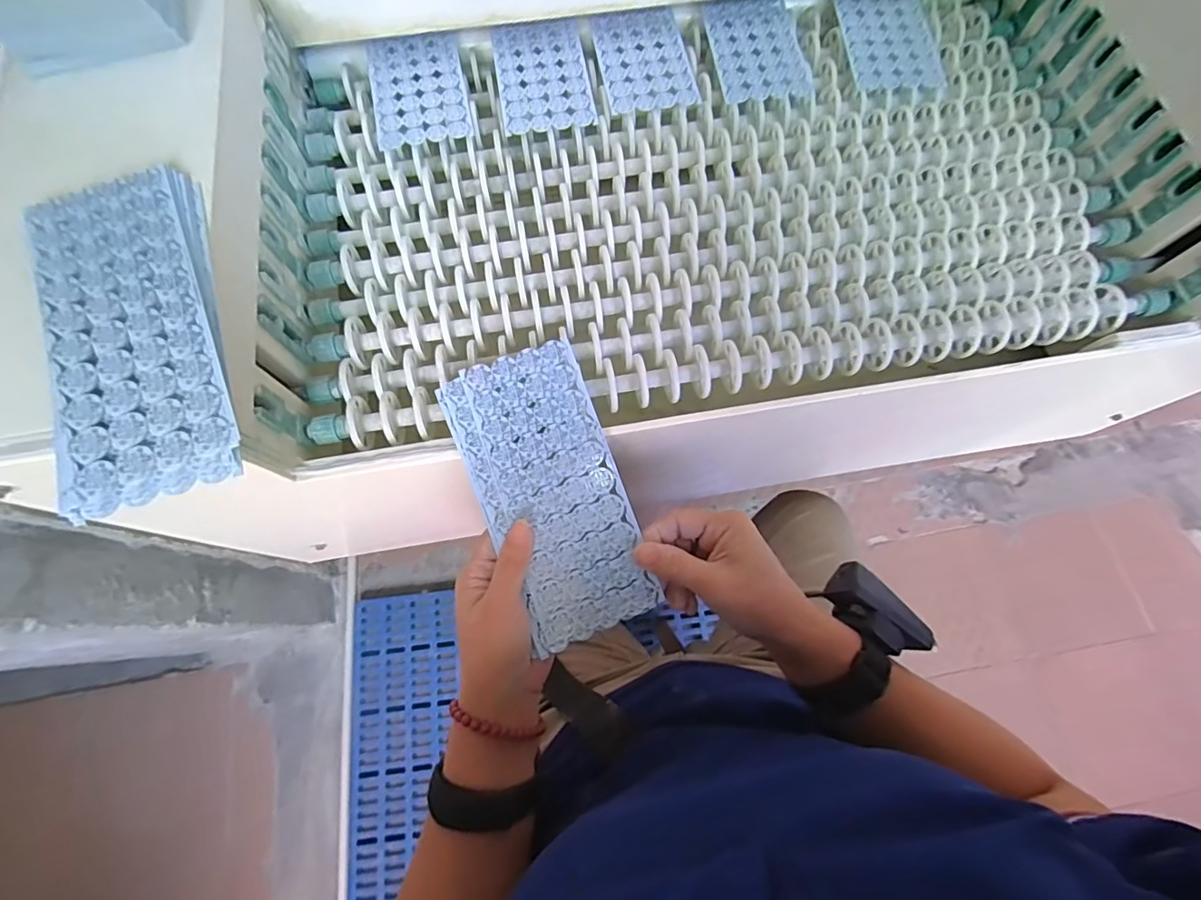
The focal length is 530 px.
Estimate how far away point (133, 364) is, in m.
0.287
